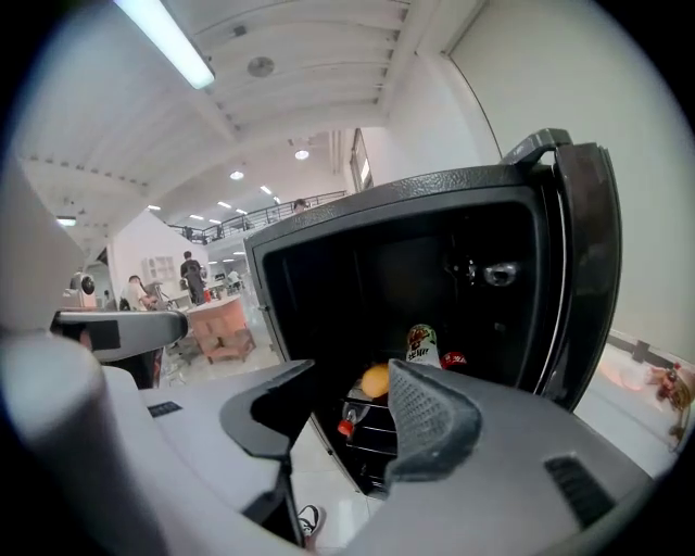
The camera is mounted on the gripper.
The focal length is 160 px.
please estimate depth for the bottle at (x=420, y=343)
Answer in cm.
37.5 cm
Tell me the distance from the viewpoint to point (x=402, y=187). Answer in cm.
13.9 cm
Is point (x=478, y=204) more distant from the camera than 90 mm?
yes
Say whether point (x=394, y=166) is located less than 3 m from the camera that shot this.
yes
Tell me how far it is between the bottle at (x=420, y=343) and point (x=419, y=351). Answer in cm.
3.4 cm
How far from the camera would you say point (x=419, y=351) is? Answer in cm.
34.5 cm
